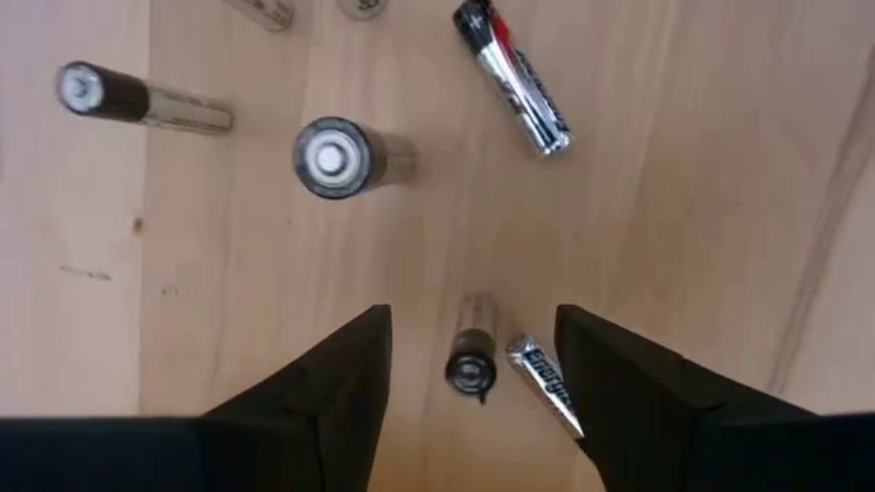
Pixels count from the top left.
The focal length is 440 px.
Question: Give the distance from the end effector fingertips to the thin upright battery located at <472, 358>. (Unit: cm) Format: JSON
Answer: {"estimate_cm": 2.4}

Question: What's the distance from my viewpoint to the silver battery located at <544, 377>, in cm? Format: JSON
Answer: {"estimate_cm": 12.2}

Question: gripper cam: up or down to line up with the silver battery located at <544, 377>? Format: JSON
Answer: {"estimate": "down"}

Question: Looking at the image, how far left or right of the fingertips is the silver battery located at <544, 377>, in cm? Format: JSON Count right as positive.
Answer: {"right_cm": 1.9}

